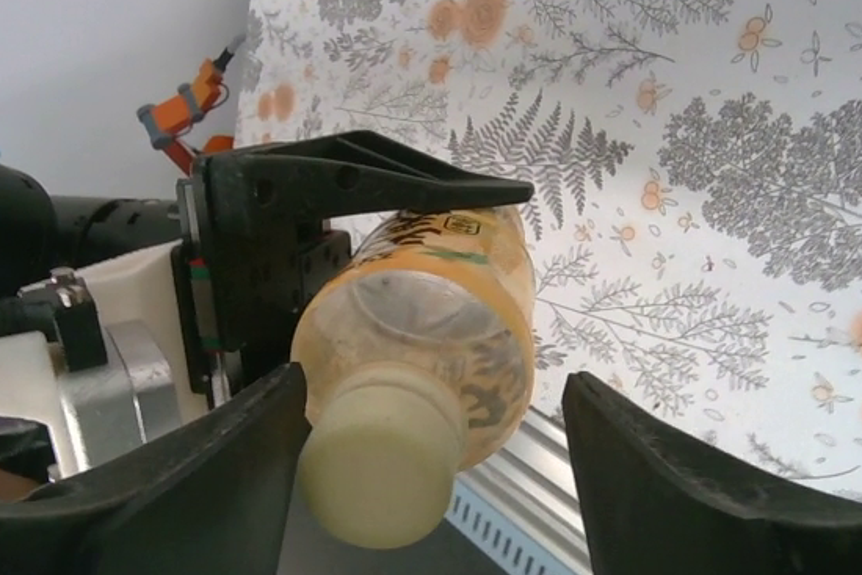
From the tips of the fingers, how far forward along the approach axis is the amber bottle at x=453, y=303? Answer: The amber bottle at x=453, y=303: 10 mm.
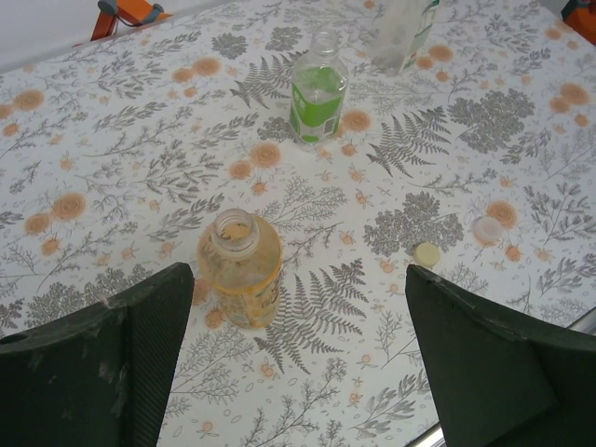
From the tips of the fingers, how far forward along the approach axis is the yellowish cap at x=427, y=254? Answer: The yellowish cap at x=427, y=254: 177 mm.
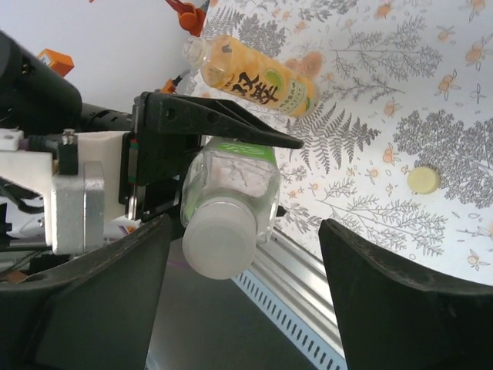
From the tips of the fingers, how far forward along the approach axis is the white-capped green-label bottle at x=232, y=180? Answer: The white-capped green-label bottle at x=232, y=180: 24 mm.
